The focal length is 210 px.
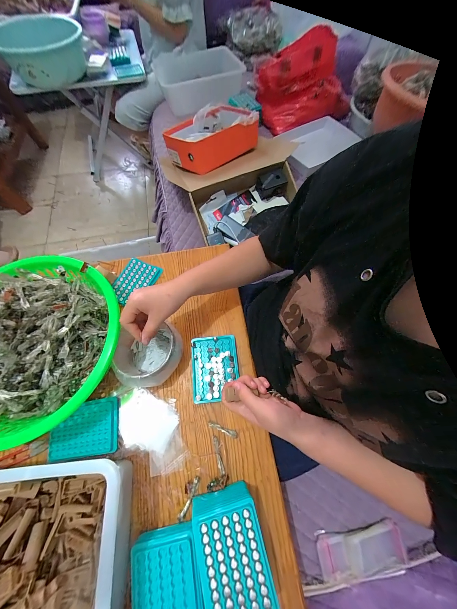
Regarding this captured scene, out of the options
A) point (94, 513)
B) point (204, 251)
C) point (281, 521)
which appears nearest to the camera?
point (94, 513)

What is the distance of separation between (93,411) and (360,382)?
0.455 metres

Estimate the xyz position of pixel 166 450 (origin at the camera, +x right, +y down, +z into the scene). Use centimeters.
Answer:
(-11.6, 27.3, 38.8)

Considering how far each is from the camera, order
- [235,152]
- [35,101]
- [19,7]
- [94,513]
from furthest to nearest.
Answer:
[35,101], [19,7], [235,152], [94,513]

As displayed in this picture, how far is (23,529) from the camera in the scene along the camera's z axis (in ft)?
0.973

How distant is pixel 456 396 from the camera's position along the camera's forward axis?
6.90 inches

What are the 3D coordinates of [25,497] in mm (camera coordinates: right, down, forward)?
(-302, 287, 309)

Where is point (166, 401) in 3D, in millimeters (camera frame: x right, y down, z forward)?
(-125, 197, 420)

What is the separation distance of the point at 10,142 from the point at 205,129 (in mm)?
1375

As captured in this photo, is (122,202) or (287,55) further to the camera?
(122,202)

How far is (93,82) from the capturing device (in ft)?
3.307

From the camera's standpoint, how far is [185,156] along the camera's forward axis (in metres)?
0.731

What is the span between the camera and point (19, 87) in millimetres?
915

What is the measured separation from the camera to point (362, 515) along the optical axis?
424 mm

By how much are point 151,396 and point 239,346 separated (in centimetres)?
20.7

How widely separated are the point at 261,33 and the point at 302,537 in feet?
7.324

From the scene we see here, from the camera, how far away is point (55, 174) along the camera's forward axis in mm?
1378

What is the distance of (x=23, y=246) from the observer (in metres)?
1.208

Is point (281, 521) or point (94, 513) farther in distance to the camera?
point (281, 521)

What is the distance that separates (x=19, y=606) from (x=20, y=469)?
0.144 meters

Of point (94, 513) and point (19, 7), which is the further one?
point (19, 7)

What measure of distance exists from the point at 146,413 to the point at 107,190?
1.579 m

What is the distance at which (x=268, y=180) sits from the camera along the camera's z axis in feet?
2.217
